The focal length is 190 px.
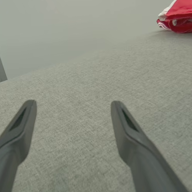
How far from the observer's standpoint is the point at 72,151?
13.7cm

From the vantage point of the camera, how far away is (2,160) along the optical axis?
6.3cm

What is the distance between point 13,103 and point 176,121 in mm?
167

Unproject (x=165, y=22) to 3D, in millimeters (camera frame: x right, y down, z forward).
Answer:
(154, -166, 443)

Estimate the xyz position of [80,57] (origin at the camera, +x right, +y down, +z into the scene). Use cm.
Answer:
(-3.0, -7.3, 34.9)

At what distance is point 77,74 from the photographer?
259 millimetres

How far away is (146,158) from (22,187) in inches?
3.26

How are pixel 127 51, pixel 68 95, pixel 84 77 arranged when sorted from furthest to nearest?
pixel 127 51, pixel 84 77, pixel 68 95

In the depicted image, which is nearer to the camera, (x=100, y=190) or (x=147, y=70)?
(x=100, y=190)

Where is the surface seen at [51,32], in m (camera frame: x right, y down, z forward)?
(-0.152, -0.219, 0.623)

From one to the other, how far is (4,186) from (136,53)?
29.1 cm

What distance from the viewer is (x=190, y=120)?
0.161 meters

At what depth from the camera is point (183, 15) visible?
0.383 meters

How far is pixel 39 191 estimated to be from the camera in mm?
110

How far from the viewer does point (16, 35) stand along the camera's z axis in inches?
21.92

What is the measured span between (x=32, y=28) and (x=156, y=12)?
1.989ft

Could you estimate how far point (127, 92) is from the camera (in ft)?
0.673

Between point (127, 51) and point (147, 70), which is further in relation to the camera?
point (127, 51)

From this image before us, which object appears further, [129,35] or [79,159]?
[129,35]

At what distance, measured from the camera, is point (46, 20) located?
0.597 meters

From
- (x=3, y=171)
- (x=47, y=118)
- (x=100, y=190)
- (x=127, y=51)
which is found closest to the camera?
(x=3, y=171)

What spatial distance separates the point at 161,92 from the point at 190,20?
0.271 meters

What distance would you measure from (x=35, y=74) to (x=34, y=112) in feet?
0.669
